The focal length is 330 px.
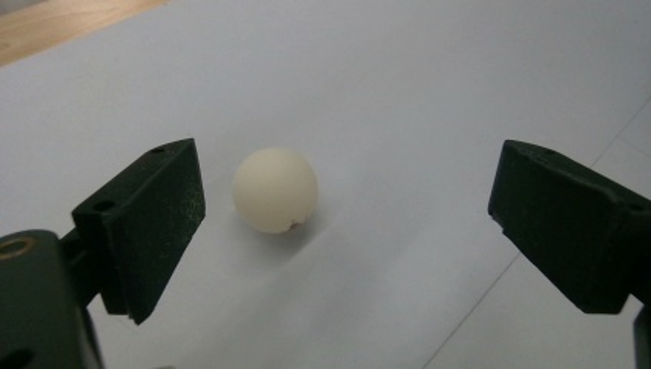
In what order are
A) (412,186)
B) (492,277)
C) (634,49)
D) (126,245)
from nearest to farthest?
(126,245), (492,277), (412,186), (634,49)

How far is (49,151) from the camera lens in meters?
0.19

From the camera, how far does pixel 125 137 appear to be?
7.57 inches

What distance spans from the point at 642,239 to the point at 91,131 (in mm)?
240

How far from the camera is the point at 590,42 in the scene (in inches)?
10.22

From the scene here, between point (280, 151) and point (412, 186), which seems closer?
point (280, 151)

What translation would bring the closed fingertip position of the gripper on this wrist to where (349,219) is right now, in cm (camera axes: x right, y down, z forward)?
(0.8, 2.2, 6.3)

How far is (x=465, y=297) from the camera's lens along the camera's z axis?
0.15 meters

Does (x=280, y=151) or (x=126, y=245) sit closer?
(x=126, y=245)

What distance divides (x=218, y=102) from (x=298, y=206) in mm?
104

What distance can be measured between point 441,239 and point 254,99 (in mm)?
139

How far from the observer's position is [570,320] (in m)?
0.15

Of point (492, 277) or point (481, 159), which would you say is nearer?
point (492, 277)

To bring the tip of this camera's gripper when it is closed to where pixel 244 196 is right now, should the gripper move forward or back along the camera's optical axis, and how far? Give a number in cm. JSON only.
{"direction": "forward", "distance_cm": 3.7}

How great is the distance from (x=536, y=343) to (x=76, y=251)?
0.562 feet

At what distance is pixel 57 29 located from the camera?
276 millimetres

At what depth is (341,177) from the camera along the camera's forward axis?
183 mm

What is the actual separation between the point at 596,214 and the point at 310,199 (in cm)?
10.4

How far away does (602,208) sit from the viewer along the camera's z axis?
2.51 inches

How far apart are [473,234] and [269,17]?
0.21 m

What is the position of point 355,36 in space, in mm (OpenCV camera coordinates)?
(23, -111, 248)

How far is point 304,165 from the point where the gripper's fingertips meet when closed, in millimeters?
45

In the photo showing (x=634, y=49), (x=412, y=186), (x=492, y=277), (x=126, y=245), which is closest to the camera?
(x=126, y=245)

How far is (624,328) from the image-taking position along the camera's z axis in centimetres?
15.0

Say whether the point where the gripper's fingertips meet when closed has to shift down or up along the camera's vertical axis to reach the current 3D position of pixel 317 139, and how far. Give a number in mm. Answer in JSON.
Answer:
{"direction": "up", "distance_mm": 22}

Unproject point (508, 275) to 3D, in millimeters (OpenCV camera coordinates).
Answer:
(89, 44, 159)

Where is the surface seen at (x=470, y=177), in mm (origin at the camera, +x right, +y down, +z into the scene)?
(82, -4, 188)
